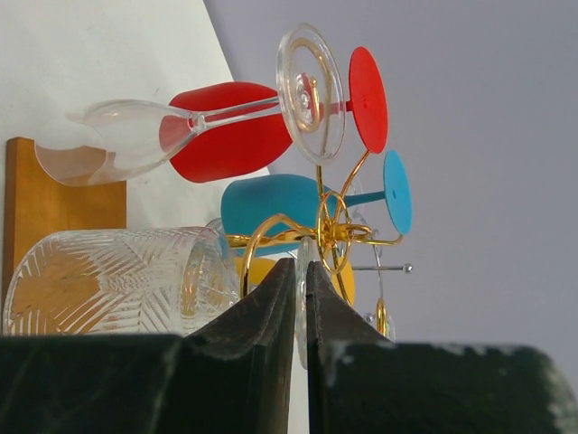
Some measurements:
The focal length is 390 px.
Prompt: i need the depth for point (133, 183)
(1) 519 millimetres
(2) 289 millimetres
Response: 1

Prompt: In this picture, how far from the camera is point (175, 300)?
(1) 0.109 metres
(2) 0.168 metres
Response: 2

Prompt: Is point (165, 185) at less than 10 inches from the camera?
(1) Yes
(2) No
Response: 2

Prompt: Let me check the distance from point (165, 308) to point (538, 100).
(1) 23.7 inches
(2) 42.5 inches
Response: 1

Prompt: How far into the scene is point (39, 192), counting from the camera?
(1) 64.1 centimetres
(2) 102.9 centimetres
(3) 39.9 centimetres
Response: 3

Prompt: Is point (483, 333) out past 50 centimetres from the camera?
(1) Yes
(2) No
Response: 1

